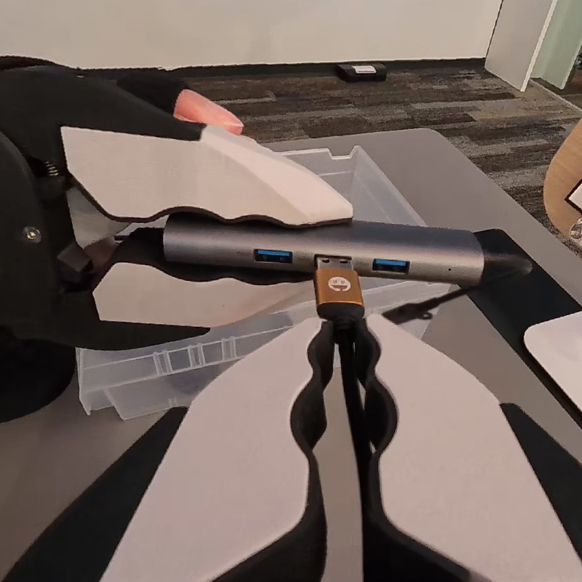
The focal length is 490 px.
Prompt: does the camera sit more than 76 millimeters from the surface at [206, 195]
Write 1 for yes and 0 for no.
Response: 1

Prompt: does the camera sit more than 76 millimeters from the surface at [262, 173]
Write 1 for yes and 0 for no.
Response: 1

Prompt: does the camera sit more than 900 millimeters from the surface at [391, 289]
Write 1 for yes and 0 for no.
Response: 0

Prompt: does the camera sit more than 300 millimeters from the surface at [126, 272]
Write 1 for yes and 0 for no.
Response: 0

